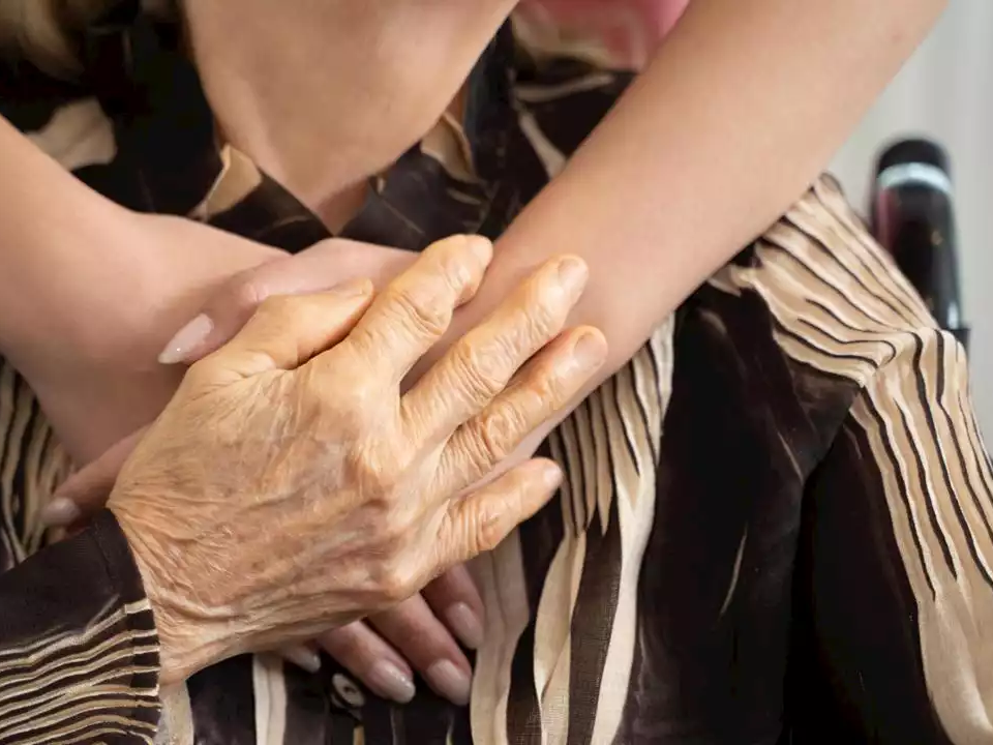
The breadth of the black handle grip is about 3.7 cm.
